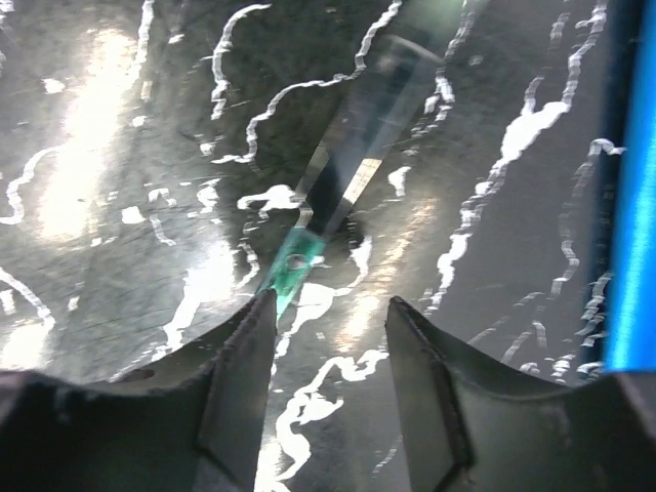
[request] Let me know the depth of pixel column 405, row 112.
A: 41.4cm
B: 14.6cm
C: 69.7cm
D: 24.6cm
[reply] B
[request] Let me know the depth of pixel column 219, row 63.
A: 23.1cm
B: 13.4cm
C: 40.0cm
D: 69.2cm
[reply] B
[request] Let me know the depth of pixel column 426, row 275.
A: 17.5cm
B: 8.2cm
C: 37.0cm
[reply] A
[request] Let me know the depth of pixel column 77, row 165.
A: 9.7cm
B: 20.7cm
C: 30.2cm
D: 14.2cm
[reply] D
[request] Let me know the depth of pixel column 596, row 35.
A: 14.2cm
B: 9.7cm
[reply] A
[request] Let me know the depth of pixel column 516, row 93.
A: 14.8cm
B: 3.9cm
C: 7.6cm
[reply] A
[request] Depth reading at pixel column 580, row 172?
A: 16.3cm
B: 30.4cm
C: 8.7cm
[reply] A
